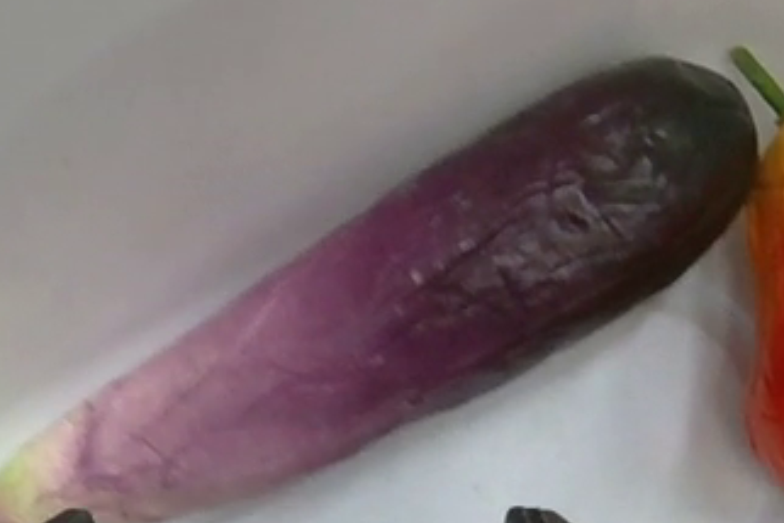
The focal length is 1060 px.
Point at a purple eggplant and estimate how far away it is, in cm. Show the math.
Location: (551, 225)
Edge pixels: (60, 512), (746, 109)
Span in pixels = √((746 - 60)² + (512 - 109)²) = 796 px
Actual span ≈ 14.4 cm
Depth = focal length · actual span / span in pixels = 1060 · 14.4 / 796 = 19.2 cm
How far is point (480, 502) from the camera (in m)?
0.22
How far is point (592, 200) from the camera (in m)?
0.18
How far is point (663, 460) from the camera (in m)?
0.22
